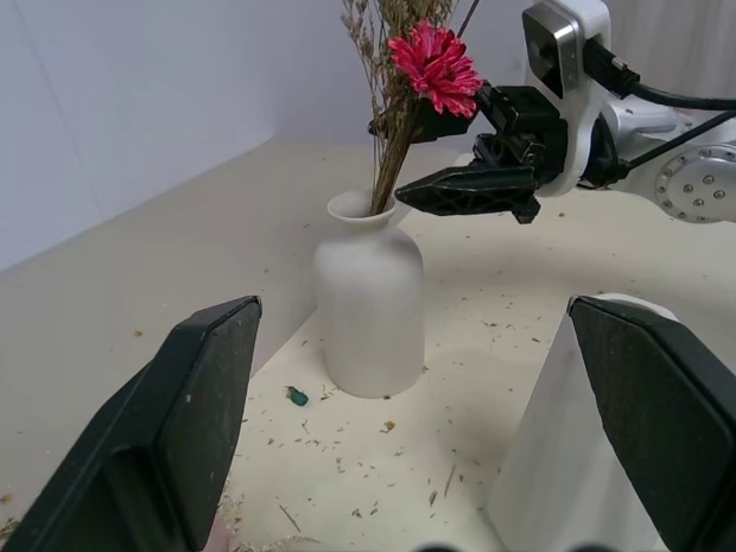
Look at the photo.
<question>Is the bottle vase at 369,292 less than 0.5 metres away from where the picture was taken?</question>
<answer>yes</answer>
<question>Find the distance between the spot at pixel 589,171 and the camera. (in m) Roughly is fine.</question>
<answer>About 0.29 metres.</answer>
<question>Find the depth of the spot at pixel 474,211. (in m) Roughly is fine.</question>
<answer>Looks like 0.26 metres.</answer>
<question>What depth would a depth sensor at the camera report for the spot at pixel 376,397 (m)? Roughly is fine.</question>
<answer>It's 0.34 metres away.</answer>
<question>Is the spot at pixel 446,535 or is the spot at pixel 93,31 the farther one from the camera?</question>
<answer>The spot at pixel 93,31, by depth.</answer>
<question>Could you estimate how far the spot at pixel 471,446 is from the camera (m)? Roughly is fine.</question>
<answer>That's 0.30 metres.</answer>
